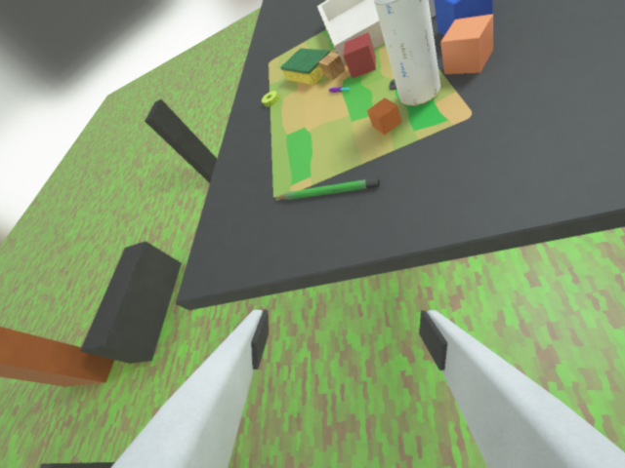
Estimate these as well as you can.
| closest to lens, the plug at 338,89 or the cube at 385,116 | The cube. |
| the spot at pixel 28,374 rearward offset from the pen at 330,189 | 117.6cm. |
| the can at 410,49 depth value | 34.8cm. |
